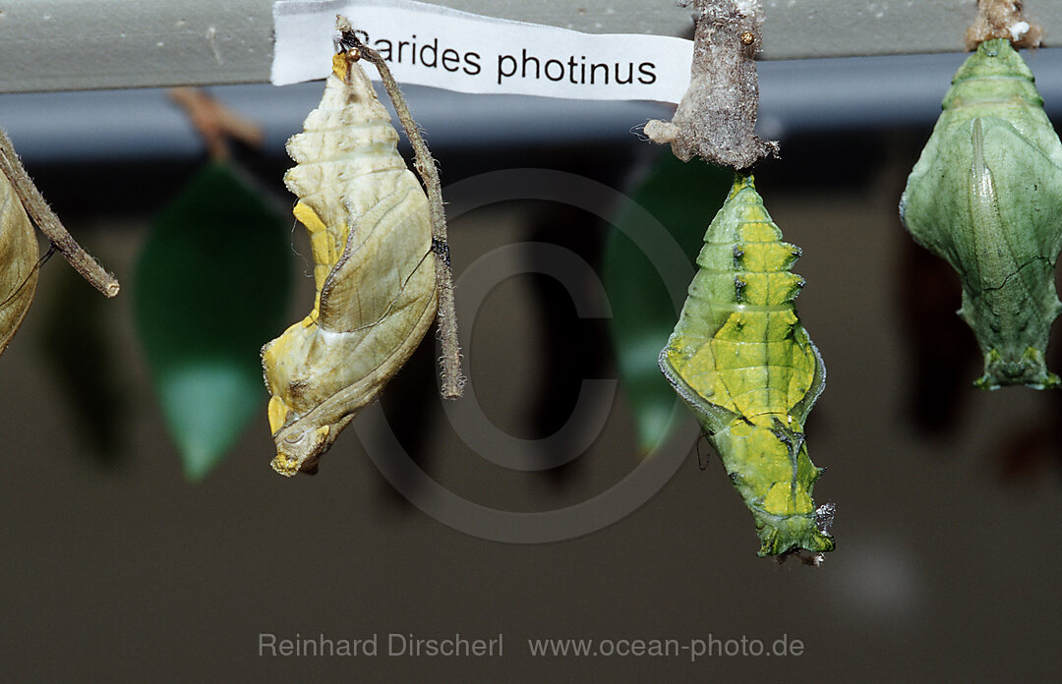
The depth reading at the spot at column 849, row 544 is 14cm.
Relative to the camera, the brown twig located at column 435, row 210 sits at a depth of 10cm.
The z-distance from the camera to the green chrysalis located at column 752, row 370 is 10cm.
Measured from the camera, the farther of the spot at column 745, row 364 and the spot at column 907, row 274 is the spot at column 907, row 274.
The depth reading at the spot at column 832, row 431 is 13cm.
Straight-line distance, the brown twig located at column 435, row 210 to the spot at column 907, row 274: 6cm.
